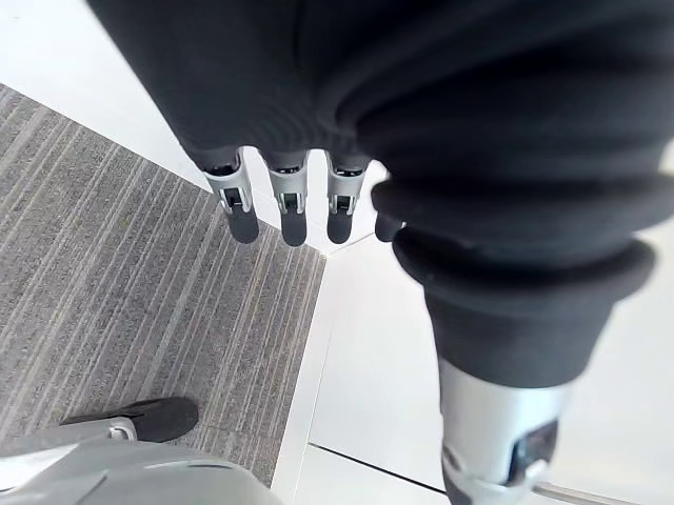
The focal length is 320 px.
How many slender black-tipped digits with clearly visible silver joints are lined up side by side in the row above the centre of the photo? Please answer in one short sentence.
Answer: There are three such digits in the row.
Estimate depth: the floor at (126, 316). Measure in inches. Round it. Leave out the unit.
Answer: 23
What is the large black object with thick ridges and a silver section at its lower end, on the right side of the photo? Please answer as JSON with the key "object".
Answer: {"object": "robotic thumb"}
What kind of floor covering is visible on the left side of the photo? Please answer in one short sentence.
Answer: The floor is covered with grey striped carpet.
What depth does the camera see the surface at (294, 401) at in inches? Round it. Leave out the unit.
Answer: 28
